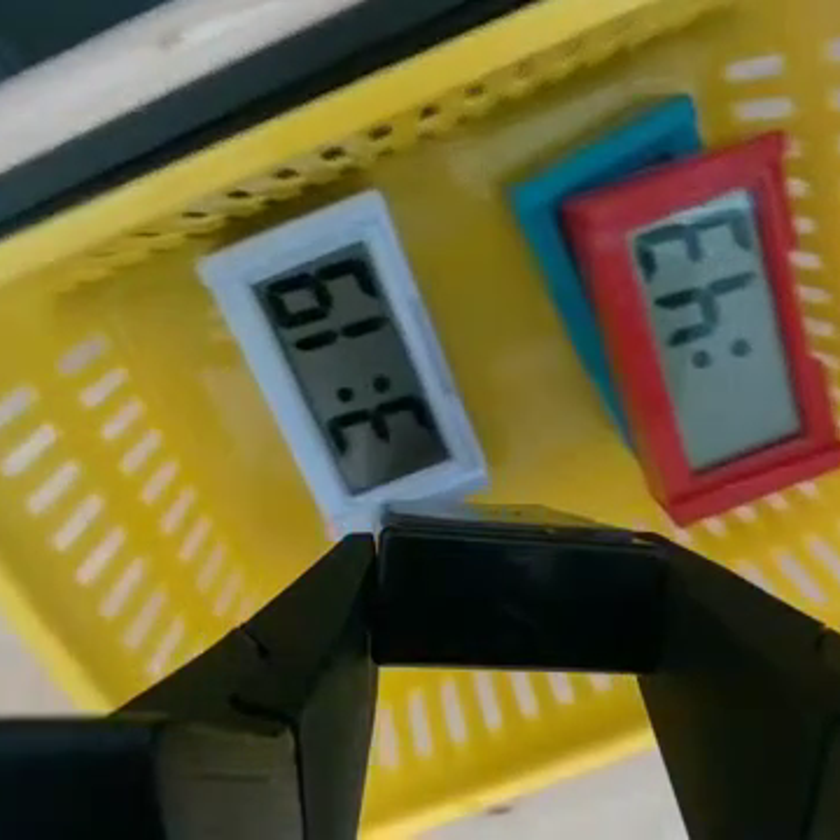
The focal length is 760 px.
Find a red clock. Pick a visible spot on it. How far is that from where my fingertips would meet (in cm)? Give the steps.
Where the fingertips would meet: at (503, 560), depth ≈ 11.0 cm
Red clock: at (677, 234), depth ≈ 12.6 cm
Forward = object depth − fingertip depth = 12.6 − 11.0 = 1.6 cm
Right of the fingertips ≈ 3.1 cm
Down from the fingertips ≈ -5.2 cm
Distance = √(forward² + right² + down²) = √(1.6² + 3.1² + (-5.2)²) = 6.3 cm
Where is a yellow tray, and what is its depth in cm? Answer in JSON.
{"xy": [45, 393], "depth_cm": 12.7}
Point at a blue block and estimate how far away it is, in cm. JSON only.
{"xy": [652, 141], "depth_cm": 13.1}
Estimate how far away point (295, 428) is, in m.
0.138
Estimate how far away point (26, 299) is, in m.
0.129
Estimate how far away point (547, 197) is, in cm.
13.4
